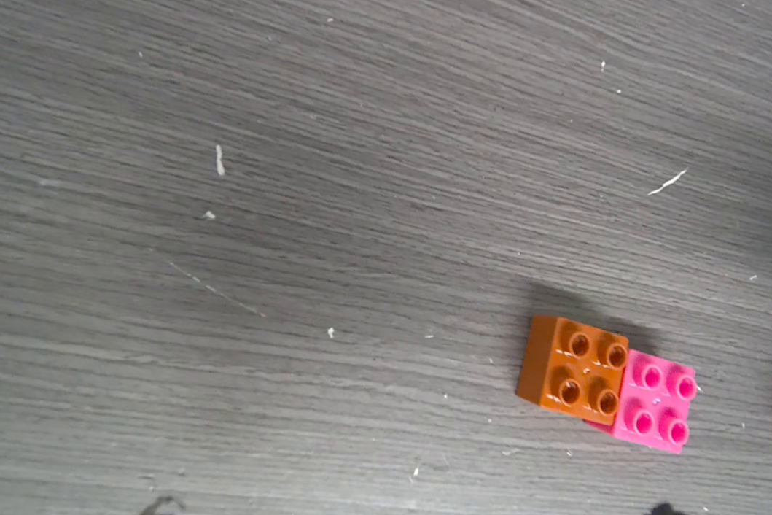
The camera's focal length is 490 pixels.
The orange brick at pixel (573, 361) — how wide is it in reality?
approx. 3.6 centimeters
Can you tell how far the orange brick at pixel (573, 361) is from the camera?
approx. 17.8 centimeters
